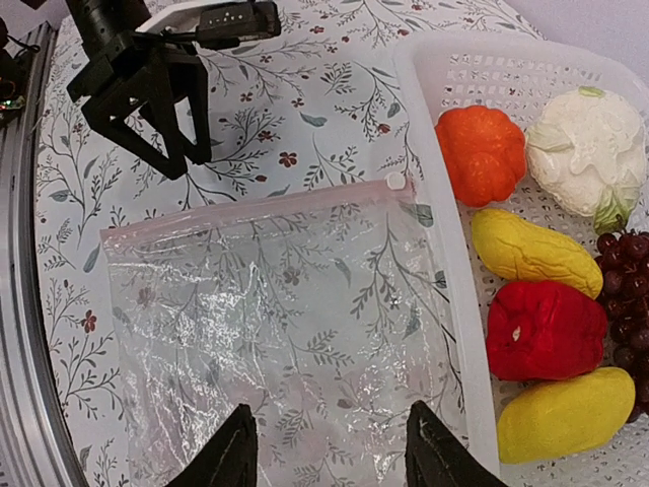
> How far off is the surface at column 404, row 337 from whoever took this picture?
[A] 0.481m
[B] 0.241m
B
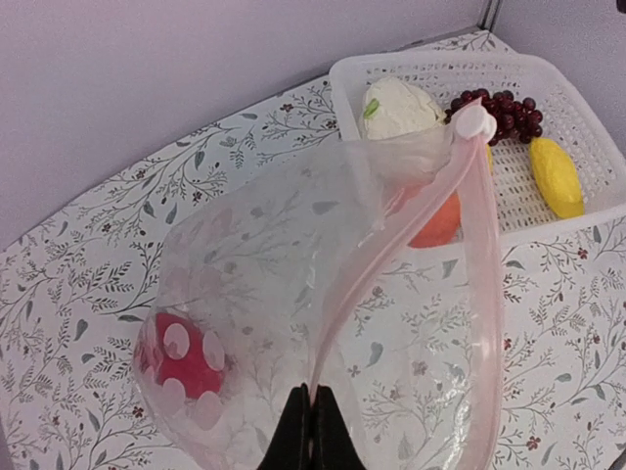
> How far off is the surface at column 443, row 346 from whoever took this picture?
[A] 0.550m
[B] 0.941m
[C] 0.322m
C
